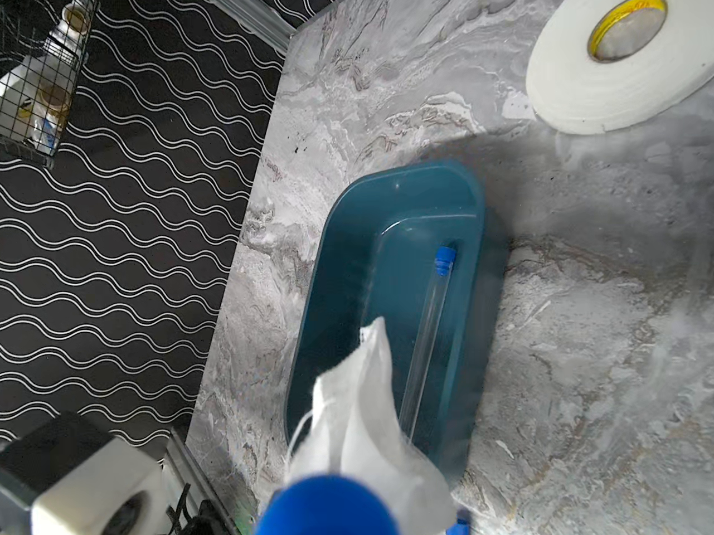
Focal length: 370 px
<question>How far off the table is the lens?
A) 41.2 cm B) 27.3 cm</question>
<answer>B</answer>
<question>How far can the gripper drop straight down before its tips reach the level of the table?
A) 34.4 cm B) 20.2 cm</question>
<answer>B</answer>
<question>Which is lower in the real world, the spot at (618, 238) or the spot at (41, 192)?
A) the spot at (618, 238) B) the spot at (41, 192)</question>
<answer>A</answer>
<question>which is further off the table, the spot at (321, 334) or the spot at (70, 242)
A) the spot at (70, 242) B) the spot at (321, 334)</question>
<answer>A</answer>
